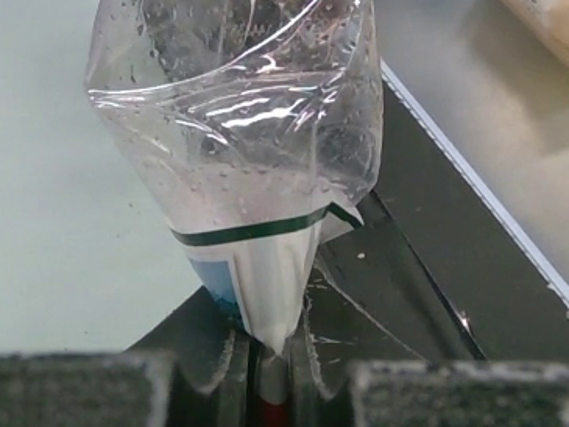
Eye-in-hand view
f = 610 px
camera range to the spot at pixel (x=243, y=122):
9.0 cm.
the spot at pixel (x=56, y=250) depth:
38.7 cm.
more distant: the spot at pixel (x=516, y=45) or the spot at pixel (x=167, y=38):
The spot at pixel (x=516, y=45).
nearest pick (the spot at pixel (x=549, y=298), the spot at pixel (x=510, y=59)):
The spot at pixel (x=549, y=298).
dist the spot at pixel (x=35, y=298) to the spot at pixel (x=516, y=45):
39.8 cm.
